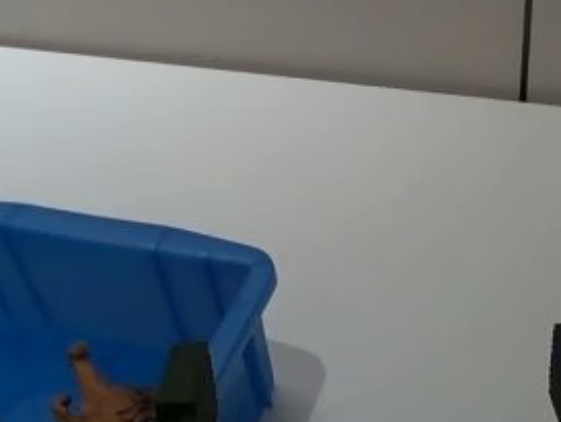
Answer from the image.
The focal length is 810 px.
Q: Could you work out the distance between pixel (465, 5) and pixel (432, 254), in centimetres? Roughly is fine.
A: 16 centimetres
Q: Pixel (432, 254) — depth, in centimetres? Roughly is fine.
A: 41 centimetres
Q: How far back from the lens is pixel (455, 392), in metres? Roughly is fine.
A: 0.35 metres
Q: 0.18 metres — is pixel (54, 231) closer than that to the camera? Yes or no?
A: no
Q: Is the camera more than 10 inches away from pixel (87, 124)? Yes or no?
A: yes
